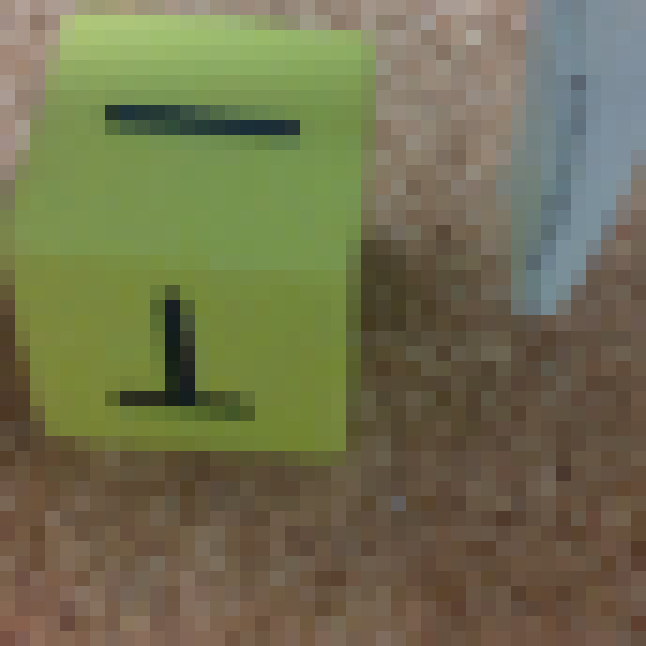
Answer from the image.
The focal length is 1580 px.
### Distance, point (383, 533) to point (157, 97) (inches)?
It comes to 2.1in.

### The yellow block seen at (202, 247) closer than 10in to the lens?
yes

